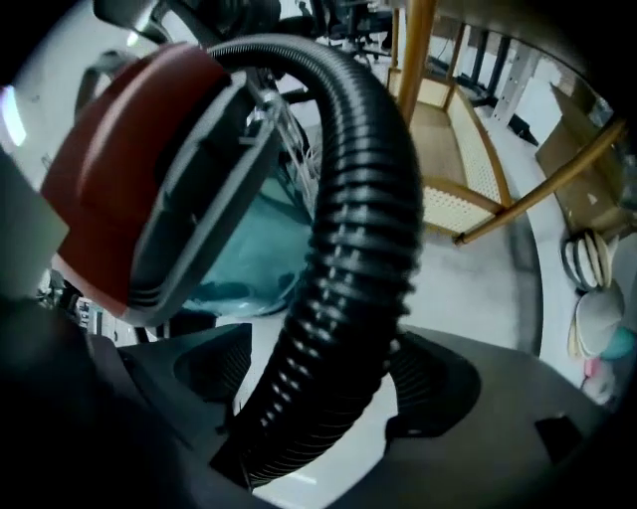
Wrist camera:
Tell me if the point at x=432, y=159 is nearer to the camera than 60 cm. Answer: yes
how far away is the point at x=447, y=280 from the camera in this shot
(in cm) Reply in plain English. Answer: Roughly 30.5 cm from the viewpoint.
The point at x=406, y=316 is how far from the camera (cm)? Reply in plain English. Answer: 31.4 cm.
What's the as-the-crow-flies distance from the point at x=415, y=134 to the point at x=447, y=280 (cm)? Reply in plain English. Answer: approx 48.3 cm
